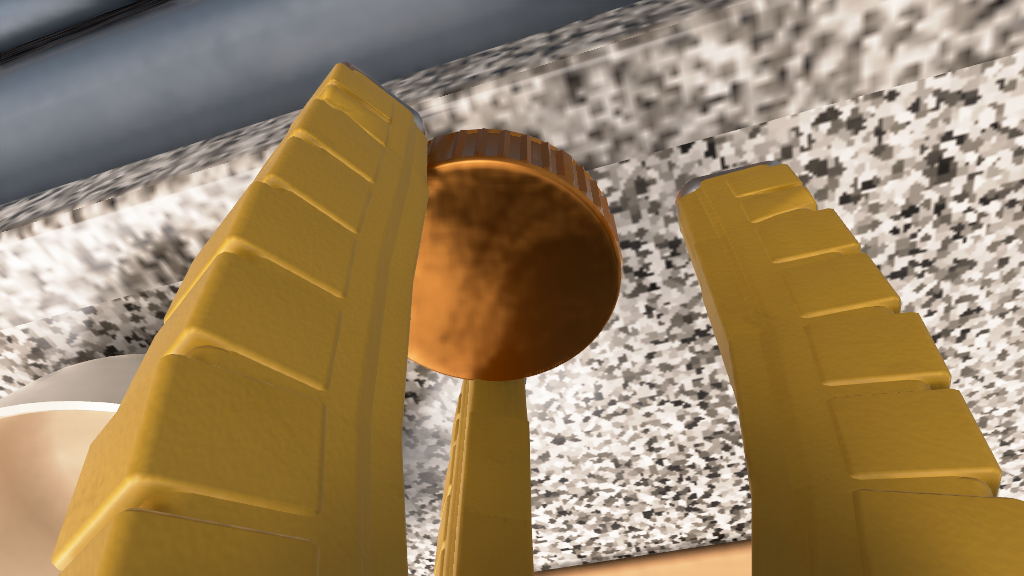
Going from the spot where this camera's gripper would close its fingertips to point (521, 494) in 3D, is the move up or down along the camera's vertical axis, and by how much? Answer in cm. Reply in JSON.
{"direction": "down", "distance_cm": 4.7}

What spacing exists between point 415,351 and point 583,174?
0.055 metres

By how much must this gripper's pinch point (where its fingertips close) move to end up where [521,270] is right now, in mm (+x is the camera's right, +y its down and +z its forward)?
(-2, 3, -5)

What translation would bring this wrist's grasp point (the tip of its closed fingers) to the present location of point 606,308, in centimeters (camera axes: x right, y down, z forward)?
(1.6, 1.1, 0.0)

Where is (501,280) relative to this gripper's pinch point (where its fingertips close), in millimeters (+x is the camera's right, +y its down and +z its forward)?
(-7, 5, -4)

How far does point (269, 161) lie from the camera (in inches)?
3.56

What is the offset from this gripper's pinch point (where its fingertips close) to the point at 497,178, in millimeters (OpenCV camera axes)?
(-7, -14, -17)

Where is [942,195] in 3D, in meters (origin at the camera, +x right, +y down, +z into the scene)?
(0.136, -0.029, 0.198)

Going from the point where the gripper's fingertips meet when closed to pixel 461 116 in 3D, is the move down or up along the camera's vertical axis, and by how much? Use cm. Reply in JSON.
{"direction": "up", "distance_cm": 4.4}

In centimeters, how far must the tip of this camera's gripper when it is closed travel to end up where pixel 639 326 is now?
10.7

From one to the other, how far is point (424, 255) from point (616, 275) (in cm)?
4.0

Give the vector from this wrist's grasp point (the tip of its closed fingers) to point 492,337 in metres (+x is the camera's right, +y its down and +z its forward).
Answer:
(-0.009, 0.018, 0.006)

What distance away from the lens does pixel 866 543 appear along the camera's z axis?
6.1cm

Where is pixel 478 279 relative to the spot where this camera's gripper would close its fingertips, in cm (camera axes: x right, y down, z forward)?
(-1.1, 0.5, -0.4)

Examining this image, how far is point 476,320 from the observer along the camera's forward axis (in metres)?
0.138

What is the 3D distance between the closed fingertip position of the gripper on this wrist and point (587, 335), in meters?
0.022

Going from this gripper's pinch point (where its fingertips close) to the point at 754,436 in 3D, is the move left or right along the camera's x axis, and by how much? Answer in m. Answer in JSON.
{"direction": "right", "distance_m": 0.025}

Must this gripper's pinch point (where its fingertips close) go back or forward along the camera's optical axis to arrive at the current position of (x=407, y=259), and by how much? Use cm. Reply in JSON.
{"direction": "back", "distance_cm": 4.8}

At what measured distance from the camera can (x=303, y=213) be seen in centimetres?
7.5

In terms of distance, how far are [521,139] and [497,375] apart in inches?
2.17
